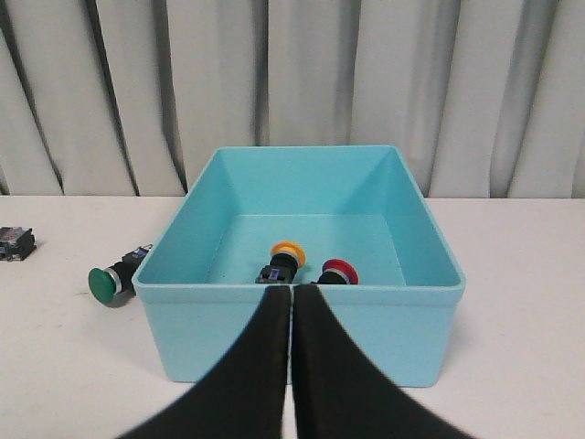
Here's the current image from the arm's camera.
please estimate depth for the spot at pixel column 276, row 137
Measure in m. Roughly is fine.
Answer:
0.63
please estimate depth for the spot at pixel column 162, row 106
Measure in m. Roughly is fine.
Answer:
0.62
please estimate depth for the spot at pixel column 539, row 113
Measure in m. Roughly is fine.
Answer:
0.60
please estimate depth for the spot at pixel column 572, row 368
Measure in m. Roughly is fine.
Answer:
0.38
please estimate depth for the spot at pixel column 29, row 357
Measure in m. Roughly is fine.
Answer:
0.40
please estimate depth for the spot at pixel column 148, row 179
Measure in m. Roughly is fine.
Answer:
0.66
